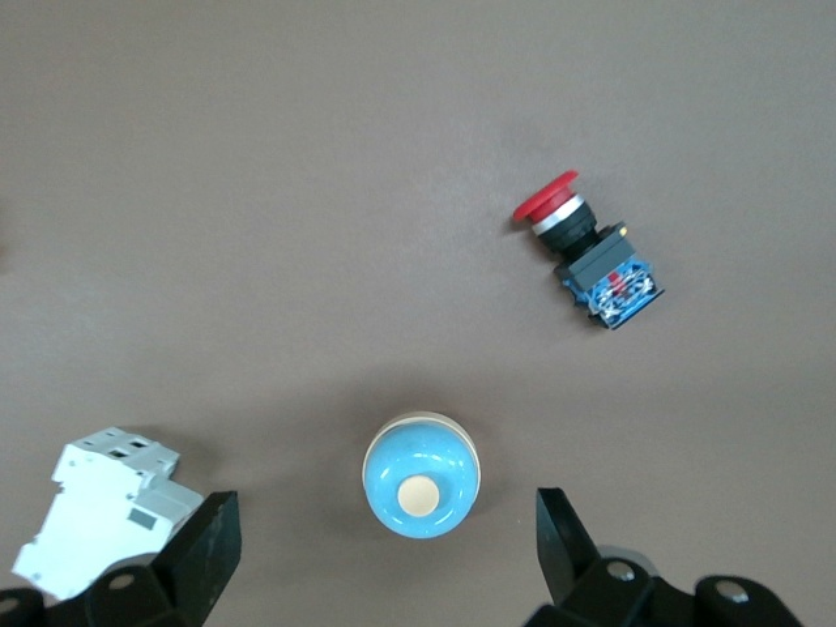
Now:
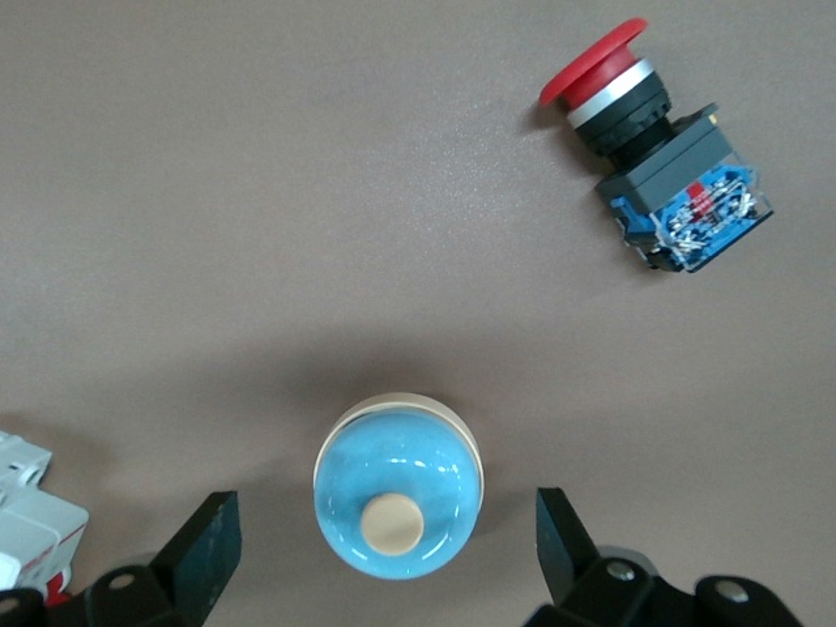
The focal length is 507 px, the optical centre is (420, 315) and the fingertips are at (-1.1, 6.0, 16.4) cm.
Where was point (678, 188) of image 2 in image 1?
[602, 275]
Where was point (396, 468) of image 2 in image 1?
[420, 460]
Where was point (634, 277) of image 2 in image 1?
[582, 331]
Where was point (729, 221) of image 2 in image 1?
[636, 296]
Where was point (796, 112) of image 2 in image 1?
[680, 224]
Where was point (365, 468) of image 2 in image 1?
[398, 460]
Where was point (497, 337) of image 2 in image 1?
[489, 372]
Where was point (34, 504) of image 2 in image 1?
[171, 489]
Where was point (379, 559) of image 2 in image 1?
[410, 522]
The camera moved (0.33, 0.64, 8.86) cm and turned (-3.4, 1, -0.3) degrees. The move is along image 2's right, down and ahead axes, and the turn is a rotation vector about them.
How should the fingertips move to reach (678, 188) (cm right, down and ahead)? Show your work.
Same point in image 1: (602, 275)
Lens distortion: small
Without the rotation = (602, 275) rotated by (3.4, -1, 0.3) degrees = (593, 246)
Shift in x = 593 - 678 = -85 px
Pixels from centre = 593 - 420 = 173 px
Depth = (focal length * move right - pixels from centre * move ahead) / shift = (507 * 0.33 - 173 * 8.86) / (-85) = (167.31 - 1532.78) / (-85) = -1365.47 / (-85) = 16.1 cm
Right of the camera = (x - centre x) * depth / focal length = (678 - 420) * 16.1 / 507 = 8.2 cm
Down from the camera = (y - centre y) * depth / focal length = (188 - 315) * 16.1 / 507 = -4.0 cm
From the fingertips = (right, down, depth) - fingertips = (8.2, -4.0, 16.1) - (-1.1, 6.0, 16.4) = (9.3, -10.0, -0.3) cm
Between the fingers? no
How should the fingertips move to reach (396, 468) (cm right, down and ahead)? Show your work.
Same point in image 1: (420, 460)
Lens distortion: small
Without the rotation = (420, 460) rotated by (3.4, -1, 0.3) degrees = (411, 428)
Shift in y = 428 - 468 = -40 px
Pixels from centre = 428 - 315 = 113 px
Depth = (focal length * move down - pixels from centre * move ahead) / shift = (507 * 0.64 - 113 * 8.86) / (-40) = (324.48 - 1001.18) / (-40) = -676.7 / (-40) = 16.9 cm
Right of the camera = (x - centre x) * depth / focal length = (396 - 420) * 16.9 / 507 = -0.8 cm
Down from the camera = (y - centre y) * depth / focal length = (468 - 315) * 16.9 / 507 = 5.1 cm
From the fingertips = (right, down, depth) - fingertips = (-0.8, 5.1, 16.9) - (-1.1, 6.0, 16.4) = (0.3, -0.9, 0.5) cm
Between the fingers? maybe
